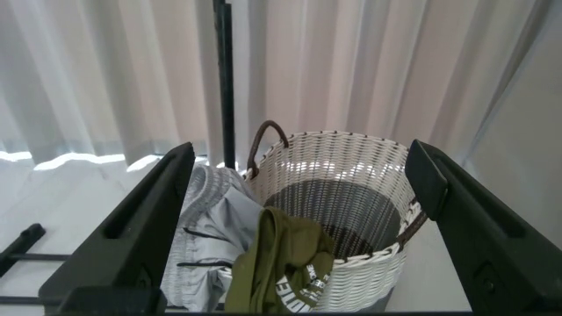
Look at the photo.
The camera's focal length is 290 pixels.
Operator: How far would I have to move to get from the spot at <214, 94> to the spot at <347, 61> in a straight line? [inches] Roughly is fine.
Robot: 21 in.
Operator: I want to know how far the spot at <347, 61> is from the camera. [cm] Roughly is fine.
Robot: 110 cm.
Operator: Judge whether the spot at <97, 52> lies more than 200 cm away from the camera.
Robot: No.
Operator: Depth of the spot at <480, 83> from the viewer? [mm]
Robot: 1112 mm.
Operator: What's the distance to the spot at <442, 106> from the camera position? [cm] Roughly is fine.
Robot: 119 cm.
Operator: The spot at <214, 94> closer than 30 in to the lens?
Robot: No.
